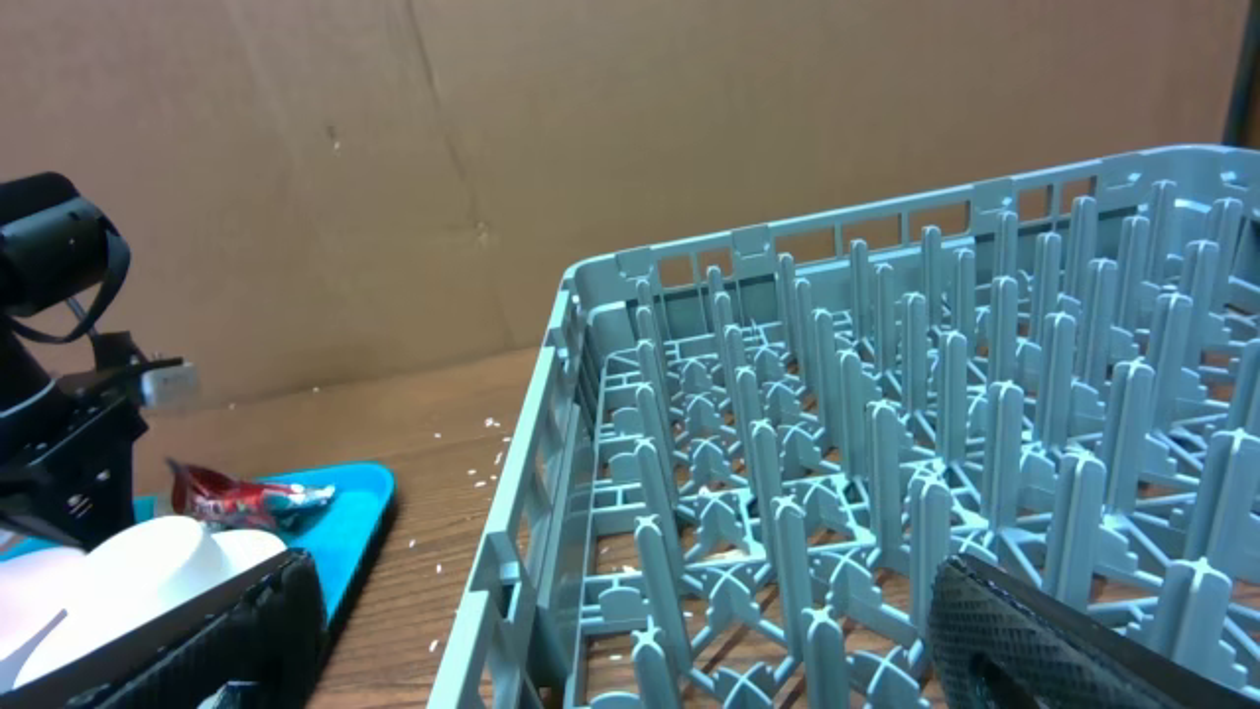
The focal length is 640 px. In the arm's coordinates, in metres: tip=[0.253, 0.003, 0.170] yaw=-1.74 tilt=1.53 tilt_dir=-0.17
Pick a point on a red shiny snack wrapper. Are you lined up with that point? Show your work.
Red shiny snack wrapper: at (233, 503)
Spot straight below the gripper: below the picture
Offset right in the picture: about -0.297 m
Offset up in the picture: about 0.263 m
Picture right, in the arm's axes = (cos(yaw), sin(yaw)) = (cos(-1.74), sin(-1.74)) = (-0.168, -0.986)
Picture up, in the arm's axes = (-sin(yaw), cos(yaw)) = (0.986, -0.168)
Move = offset right * picture right + offset up * picture up = -0.297 * (-0.168, -0.986) + 0.263 * (0.986, -0.168) = (0.309, 0.249) m
New position = tip + move = (0.253, 0.003) + (0.309, 0.249) = (0.562, 0.252) m
Distance to move = sqrt(0.309^2 + 0.249^2) = 0.397 m
Lined up (within 0.02 m)? 0.397 >= 0.02, so no
